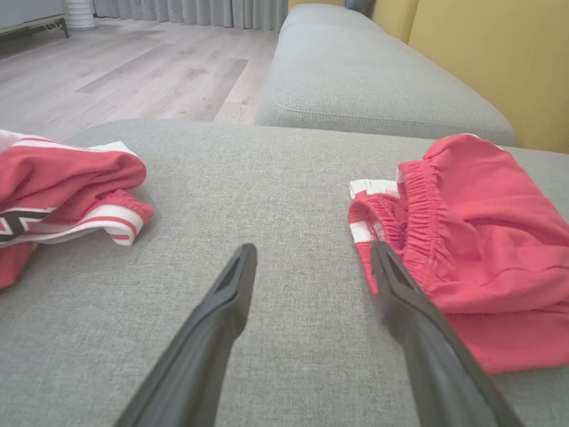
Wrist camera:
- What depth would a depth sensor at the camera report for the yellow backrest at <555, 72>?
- 528 mm
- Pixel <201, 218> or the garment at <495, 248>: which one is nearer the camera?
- the garment at <495, 248>
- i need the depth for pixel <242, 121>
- 1324 mm
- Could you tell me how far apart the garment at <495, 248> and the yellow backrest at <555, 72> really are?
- 644 mm
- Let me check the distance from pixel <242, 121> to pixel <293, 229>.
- 1191 mm
